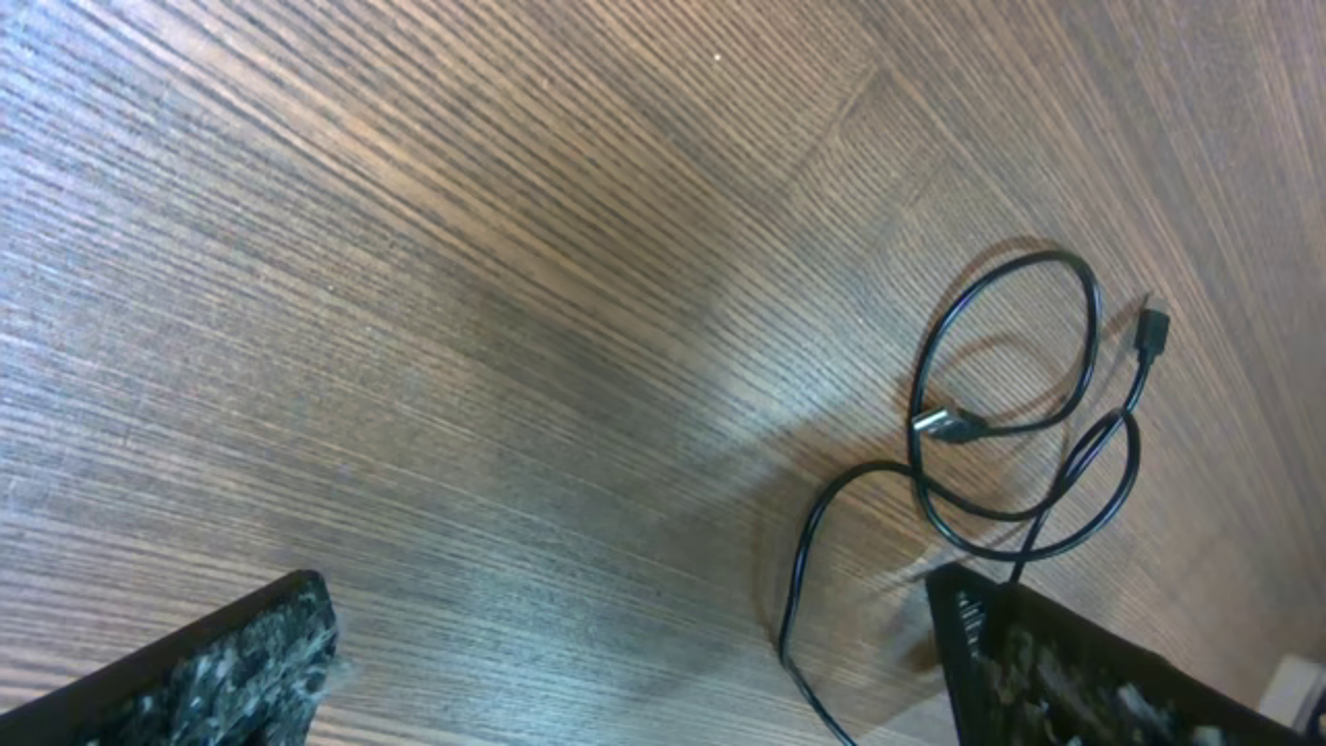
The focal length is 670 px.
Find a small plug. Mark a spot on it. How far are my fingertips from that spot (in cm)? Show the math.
Where the fingertips would meet: at (657, 612), depth: about 9.5 cm
Small plug: at (1152, 320), depth: about 26.5 cm
Forward = object depth - fingertip depth = 26.5 - 9.5 = 17.0 cm
Right of the fingertips: about 19.6 cm
Down from the fingertips: about -5.6 cm
Distance = sqrt(forward^2 + right^2 + down^2) = sqrt(17.0^2 + 19.6^2 + (-5.6)^2) = 26.5 cm
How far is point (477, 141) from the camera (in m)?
0.140
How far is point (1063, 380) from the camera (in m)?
0.259
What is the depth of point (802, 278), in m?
0.189
